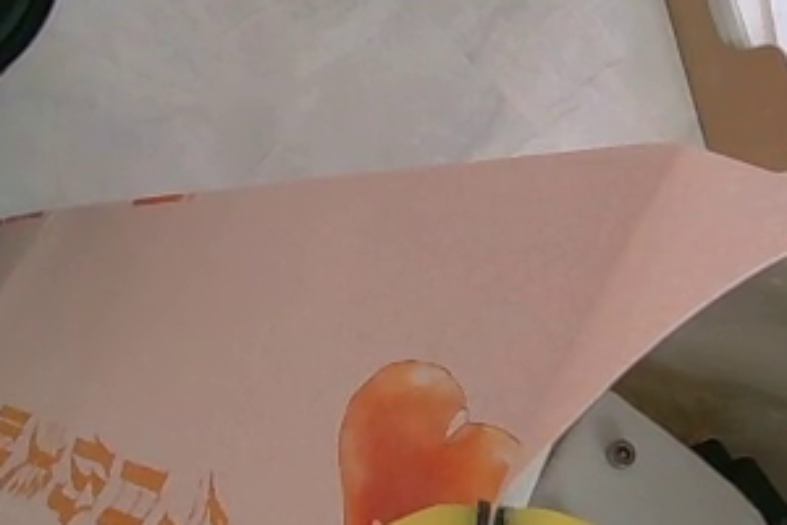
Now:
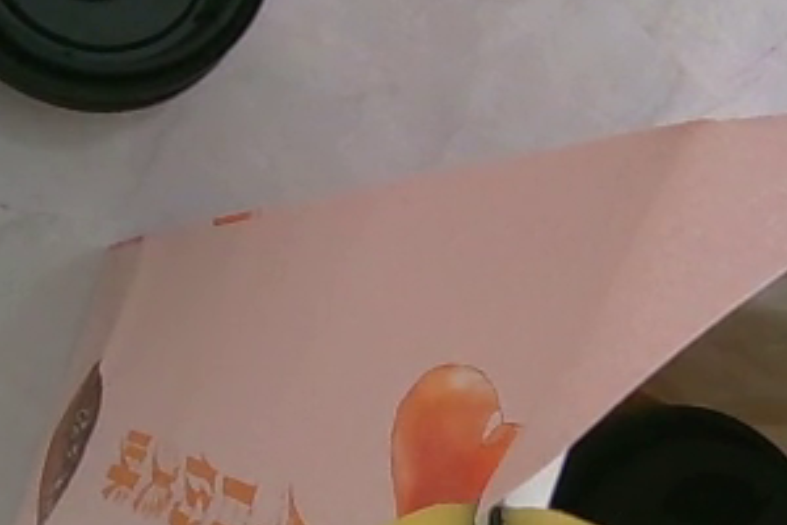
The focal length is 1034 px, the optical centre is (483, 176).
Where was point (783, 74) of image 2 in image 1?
[601, 105]
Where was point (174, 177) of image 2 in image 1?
out of view
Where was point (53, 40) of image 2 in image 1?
out of view
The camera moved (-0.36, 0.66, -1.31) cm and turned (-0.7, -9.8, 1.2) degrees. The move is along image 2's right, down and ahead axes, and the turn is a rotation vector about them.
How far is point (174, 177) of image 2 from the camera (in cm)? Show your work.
Same point in image 1: out of view, so can't triangulate
Depth ≈ 32.3 cm
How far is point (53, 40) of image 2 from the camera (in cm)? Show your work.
Same point in image 1: out of view, so can't triangulate
Depth ≈ 27.5 cm
